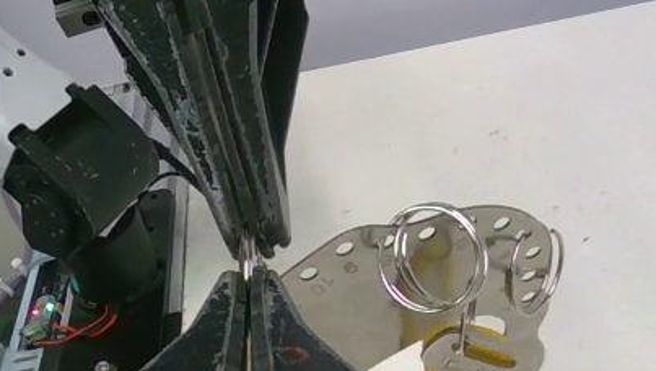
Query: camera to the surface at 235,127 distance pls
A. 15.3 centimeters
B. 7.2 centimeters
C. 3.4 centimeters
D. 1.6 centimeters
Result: A.
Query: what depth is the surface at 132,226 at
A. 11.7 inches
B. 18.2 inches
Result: B.
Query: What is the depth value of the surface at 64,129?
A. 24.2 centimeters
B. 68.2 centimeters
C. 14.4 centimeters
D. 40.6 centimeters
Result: D.
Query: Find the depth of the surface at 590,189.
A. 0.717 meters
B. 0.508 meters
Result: B.
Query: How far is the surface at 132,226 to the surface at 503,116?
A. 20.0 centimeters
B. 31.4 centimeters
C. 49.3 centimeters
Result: B.
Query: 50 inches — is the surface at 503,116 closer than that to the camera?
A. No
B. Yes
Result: B.
